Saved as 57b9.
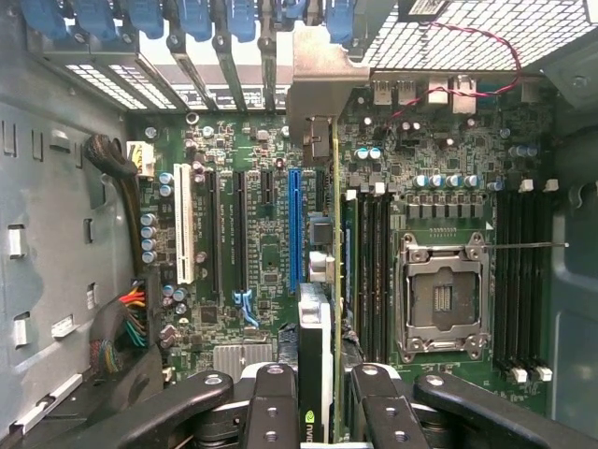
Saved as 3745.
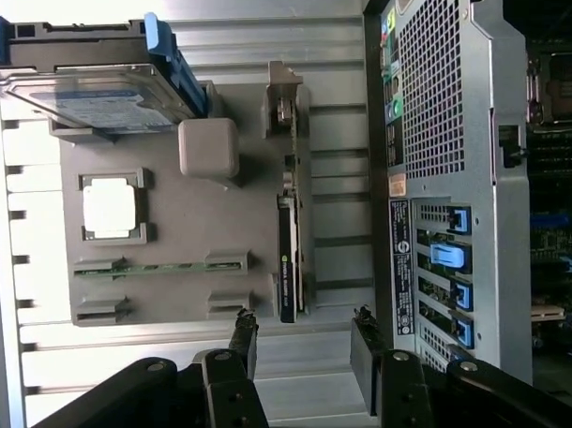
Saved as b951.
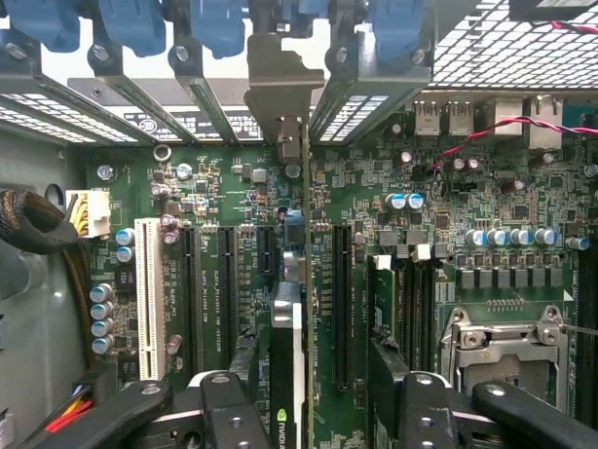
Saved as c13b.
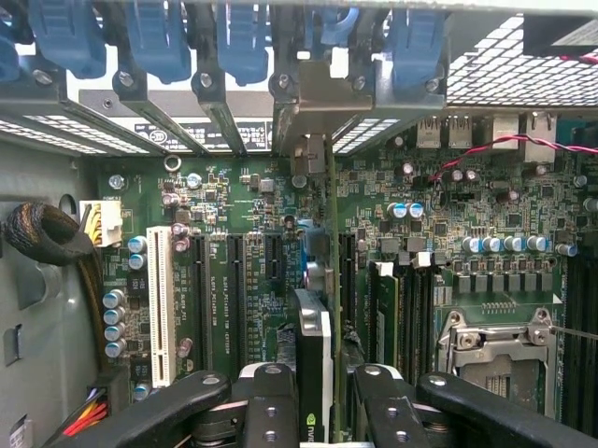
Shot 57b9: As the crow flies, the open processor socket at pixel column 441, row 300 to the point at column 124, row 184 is 252mm.
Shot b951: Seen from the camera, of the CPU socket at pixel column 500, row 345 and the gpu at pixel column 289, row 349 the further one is the CPU socket.
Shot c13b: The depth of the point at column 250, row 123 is 207mm.
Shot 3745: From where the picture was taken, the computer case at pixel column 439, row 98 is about 223mm away.
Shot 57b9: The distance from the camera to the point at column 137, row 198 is 269mm.
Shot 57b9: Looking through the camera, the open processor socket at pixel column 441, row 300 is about 289mm away.
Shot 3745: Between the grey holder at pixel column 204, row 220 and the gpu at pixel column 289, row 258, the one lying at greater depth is the grey holder.
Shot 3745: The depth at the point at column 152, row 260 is 326mm.
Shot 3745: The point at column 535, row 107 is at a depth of 317mm.
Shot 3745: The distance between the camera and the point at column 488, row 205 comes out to 175mm.
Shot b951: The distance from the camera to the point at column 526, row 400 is 93mm.
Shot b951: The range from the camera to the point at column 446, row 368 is 215mm.
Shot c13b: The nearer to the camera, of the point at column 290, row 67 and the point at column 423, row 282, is the point at column 290, row 67.
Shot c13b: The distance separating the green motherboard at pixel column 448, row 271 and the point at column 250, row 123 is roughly 144mm.
